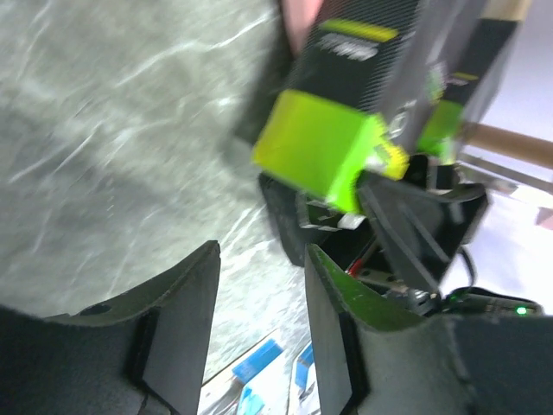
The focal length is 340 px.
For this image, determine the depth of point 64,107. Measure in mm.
132 mm
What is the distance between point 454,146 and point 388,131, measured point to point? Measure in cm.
20.0 cm
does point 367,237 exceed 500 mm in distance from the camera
no
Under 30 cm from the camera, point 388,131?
yes
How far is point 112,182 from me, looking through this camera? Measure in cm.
16.1 cm
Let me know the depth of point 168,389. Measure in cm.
8.1 cm
